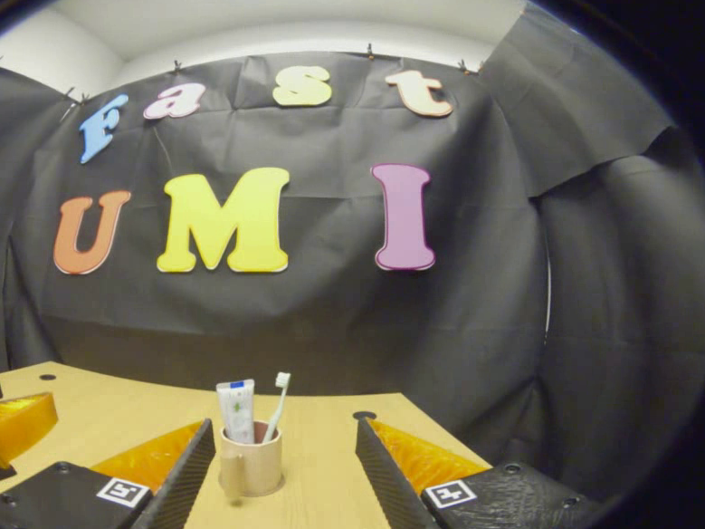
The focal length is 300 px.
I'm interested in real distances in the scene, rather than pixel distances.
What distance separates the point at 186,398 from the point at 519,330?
904 mm

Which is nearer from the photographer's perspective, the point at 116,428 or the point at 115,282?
the point at 116,428

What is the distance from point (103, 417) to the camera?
0.330m

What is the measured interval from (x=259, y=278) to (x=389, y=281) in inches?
12.85

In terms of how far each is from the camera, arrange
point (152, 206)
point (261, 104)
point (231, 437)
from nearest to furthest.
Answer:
point (231, 437), point (152, 206), point (261, 104)

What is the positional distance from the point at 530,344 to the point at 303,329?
65.5 cm

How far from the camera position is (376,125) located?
2.750 ft

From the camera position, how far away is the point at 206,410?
493 mm

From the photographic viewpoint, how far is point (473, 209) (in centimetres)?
76.3

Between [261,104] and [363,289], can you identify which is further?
[261,104]

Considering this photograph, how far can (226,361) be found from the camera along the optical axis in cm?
64.3

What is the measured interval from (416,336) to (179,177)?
855mm

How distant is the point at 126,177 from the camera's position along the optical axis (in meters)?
0.714

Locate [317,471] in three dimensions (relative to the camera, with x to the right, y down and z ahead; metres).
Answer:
(-0.034, 0.351, 0.331)

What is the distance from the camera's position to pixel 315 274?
2.308 ft

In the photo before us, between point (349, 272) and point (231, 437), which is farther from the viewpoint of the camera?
point (349, 272)

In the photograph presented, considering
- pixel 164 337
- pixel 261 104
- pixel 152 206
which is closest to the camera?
pixel 164 337

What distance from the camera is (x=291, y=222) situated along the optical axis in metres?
0.731

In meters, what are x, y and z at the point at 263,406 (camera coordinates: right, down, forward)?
(-0.191, 0.369, 0.567)

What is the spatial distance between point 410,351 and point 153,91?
1.481m

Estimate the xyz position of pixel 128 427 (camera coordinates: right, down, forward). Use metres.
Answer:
(-0.399, 0.339, 0.329)

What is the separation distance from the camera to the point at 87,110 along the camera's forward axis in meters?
0.752

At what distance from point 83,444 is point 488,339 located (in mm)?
944
